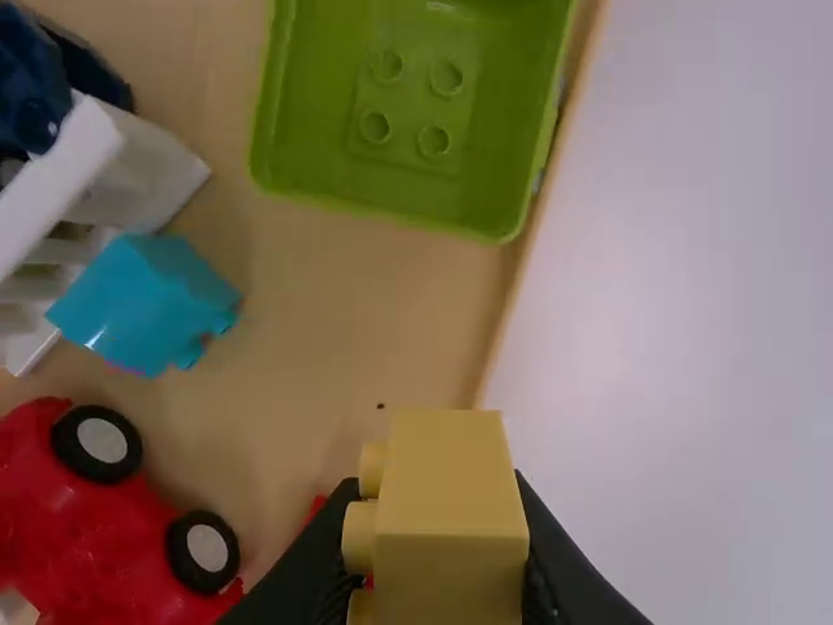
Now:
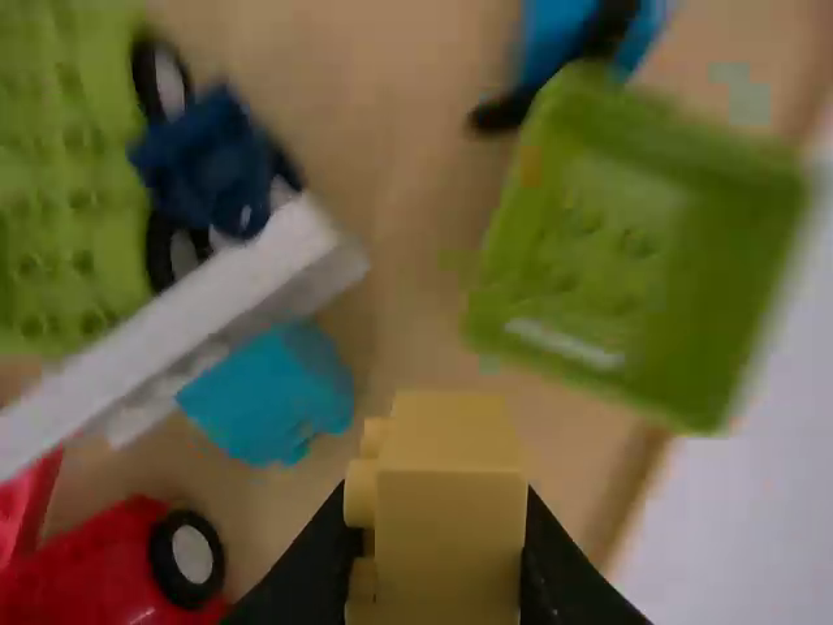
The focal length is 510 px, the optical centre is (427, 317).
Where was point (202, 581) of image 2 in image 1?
[118, 459]
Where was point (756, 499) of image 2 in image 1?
[628, 318]
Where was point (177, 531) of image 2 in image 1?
[83, 423]
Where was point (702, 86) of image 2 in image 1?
out of view
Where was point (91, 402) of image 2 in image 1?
out of view
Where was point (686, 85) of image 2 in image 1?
out of view
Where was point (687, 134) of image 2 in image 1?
out of view
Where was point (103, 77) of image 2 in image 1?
out of view
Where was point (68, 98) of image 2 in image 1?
out of view
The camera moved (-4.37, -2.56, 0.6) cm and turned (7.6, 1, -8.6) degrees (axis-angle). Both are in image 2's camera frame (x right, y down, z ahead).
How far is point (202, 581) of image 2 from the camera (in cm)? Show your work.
Match in image 1: (118, 459)
Lens distortion: small
Corrected for the turn = (118, 459) rotated by (-7.6, -1, 8.6) degrees = (69, 485)
Disparity in x = 69 − 202 = -133 px
Pixels from centre = 69 − 427 = -358 px
Depth = (focal length × move right − pixels from centre × move ahead) / disparity = (510 × (-4.37) − (-358) × 0.6) / (-133) = (-2228.7 − (-214.8)) / (-133) = -2013.9 / (-133) = 15.1 cm
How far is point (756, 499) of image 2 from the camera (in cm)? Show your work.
Match in image 1: (628, 318)
Lens distortion: small
Corrected for the turn = (628, 318) rotated by (-7.6, -1, 8.6) degrees = (613, 415)
Disparity in x = 613 − 756 = -143 px
Pixels from centre = 613 − 427 = 186 px
Depth = (focal length × move right − pixels from centre × move ahead) / disparity = (510 × (-4.37) − 186 × 0.6) / (-143) = (-2228.7 − 111.6) / (-143) = -2340.3 / (-143) = 16.4 cm
